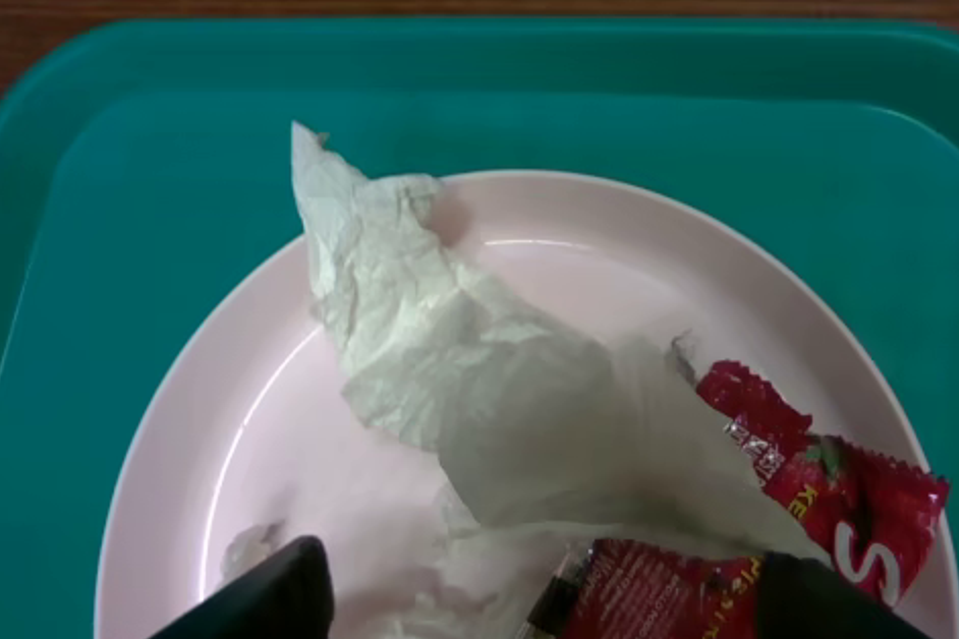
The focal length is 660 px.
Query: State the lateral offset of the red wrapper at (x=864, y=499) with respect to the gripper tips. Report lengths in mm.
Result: right 65
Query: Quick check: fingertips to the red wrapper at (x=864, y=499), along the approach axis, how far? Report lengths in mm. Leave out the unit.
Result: 35
